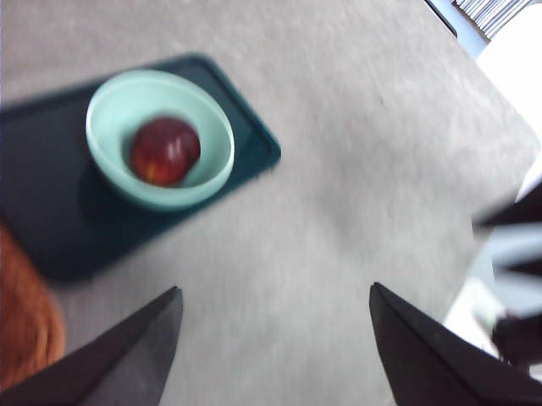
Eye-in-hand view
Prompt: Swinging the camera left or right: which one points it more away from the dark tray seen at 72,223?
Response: Right

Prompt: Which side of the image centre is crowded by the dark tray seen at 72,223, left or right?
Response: Left

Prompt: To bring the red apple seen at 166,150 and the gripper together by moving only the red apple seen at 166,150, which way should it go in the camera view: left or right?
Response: Right

